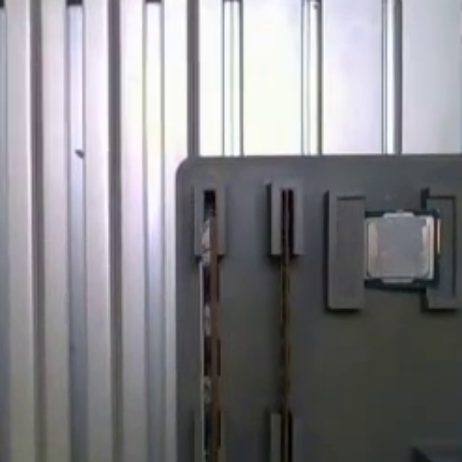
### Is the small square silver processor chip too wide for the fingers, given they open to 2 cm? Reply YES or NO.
YES

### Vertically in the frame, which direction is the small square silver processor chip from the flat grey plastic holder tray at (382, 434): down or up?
up

